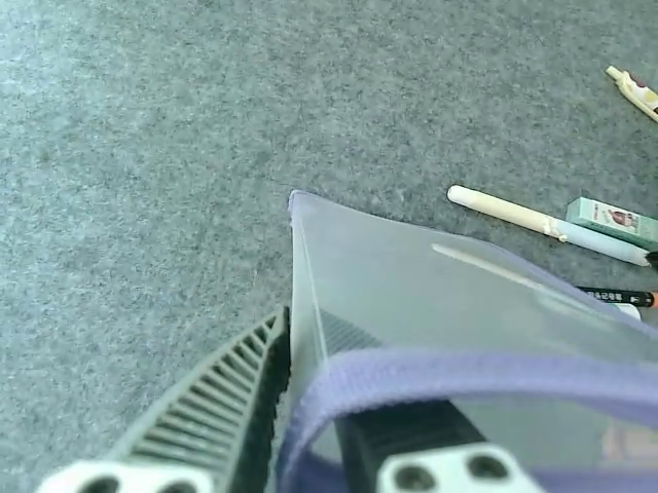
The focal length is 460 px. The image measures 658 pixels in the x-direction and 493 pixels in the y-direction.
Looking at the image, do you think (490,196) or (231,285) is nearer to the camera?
(231,285)

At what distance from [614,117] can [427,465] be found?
1.182 feet

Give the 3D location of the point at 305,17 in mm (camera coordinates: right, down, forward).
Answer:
(-16, -163, 332)

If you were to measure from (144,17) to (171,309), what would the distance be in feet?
0.655

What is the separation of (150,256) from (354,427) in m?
0.215

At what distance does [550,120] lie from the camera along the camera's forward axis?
33.6 cm

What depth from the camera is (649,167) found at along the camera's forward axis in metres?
0.336

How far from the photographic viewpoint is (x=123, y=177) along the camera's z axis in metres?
0.281

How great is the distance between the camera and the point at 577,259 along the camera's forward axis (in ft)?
1.003

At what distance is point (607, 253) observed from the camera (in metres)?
0.306

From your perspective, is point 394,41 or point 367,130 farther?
point 394,41

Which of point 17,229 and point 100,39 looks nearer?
point 17,229

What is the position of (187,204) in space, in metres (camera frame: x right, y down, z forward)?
(-0.085, -0.025, 0.282)

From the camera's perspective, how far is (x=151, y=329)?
0.259m

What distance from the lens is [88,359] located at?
250mm

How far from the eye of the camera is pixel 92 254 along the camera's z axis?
0.873ft

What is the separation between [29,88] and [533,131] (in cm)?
33.4

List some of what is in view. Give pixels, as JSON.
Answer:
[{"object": "pouch", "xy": [442, 308]}]
